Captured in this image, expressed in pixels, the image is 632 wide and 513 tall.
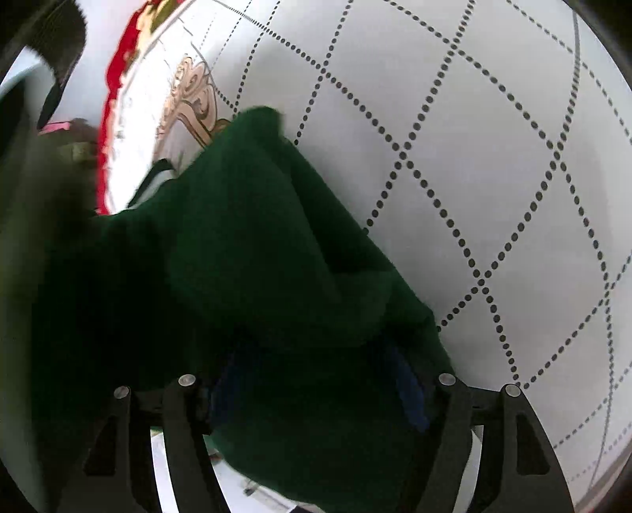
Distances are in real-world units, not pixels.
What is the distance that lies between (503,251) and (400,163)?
0.064 metres

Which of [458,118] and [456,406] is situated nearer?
[456,406]

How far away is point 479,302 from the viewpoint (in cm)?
9.7

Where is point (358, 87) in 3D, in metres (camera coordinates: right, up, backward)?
(0.022, 0.097, -0.102)

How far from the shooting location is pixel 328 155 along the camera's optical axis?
0.398 feet

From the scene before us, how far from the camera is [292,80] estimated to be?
0.122 metres

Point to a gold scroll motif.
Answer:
[194, 103]

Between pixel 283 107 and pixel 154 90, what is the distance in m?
0.302

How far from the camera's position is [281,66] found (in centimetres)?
12.2

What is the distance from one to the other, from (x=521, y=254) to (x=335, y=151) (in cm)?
10.6

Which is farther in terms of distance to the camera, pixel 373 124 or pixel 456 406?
pixel 373 124

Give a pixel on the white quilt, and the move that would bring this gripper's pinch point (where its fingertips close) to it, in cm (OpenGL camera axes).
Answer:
[474,157], offset (6.9, 8.6, 4.5)

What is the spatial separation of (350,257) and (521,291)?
0.277 feet

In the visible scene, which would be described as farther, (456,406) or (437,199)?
(437,199)

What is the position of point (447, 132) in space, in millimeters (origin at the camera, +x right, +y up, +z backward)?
(60, 63, -88)

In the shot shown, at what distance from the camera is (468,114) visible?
0.259 ft

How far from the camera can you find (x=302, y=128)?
12.9 cm

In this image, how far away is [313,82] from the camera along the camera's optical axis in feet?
0.380

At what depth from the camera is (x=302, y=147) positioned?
0.422 ft
